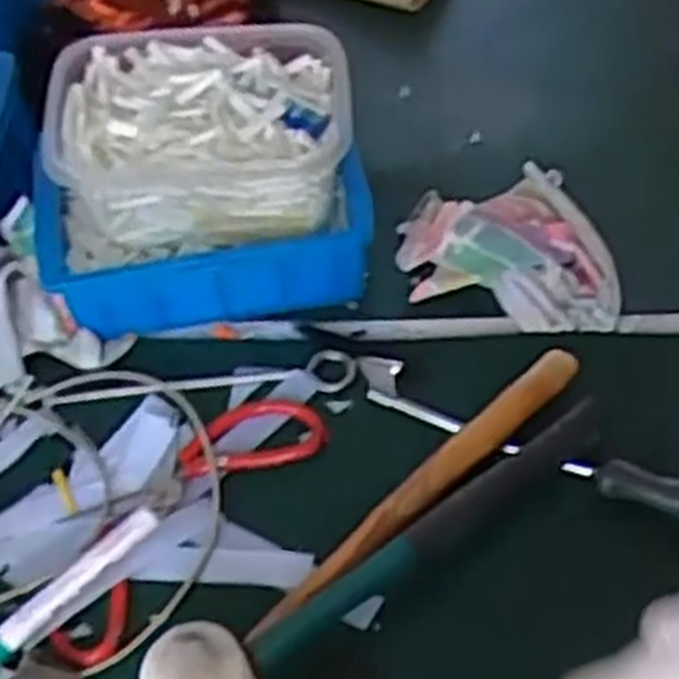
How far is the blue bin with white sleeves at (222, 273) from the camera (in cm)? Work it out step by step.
Endpoints: (32, 197), (373, 197)
Actual span ~ 20.8 cm
Apparent span = 373 - 32 = 341 px
Focal length ~ 1060 px
Depth = focal length * actual span / apparent span = 1060 * 20.8 / 341 = 64.7 cm
